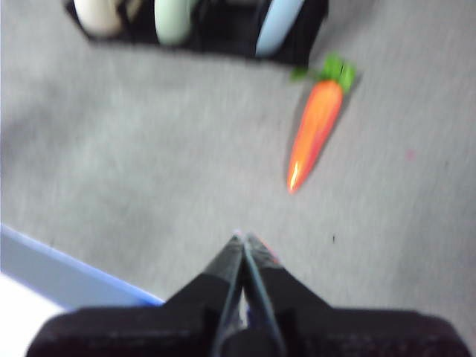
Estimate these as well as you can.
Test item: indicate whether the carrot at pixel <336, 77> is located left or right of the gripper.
right

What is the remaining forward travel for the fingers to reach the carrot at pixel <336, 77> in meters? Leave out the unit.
0.315

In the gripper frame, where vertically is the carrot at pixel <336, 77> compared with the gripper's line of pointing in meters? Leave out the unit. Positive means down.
-0.037

